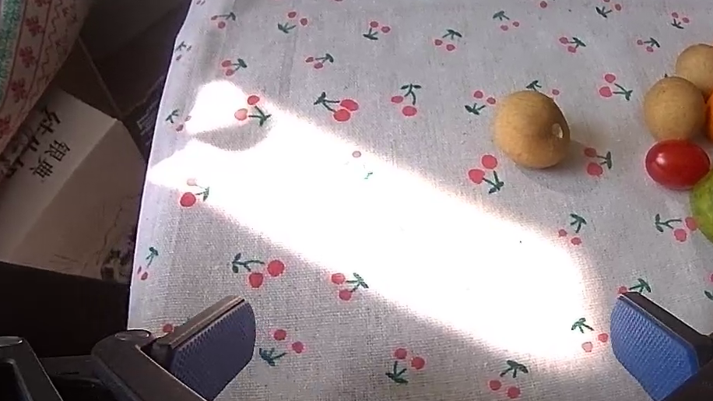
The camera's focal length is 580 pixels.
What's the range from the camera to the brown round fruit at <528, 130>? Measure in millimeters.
205 mm.
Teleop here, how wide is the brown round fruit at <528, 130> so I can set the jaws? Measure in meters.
0.028 m.
